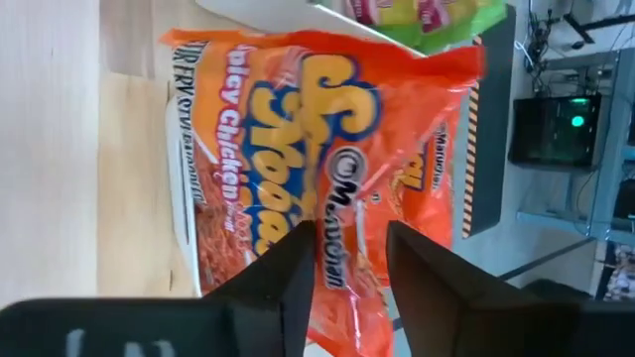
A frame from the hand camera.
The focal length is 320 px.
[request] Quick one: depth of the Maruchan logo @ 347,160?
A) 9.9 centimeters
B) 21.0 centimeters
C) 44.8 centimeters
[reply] A
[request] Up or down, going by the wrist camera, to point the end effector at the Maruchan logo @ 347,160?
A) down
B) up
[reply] B
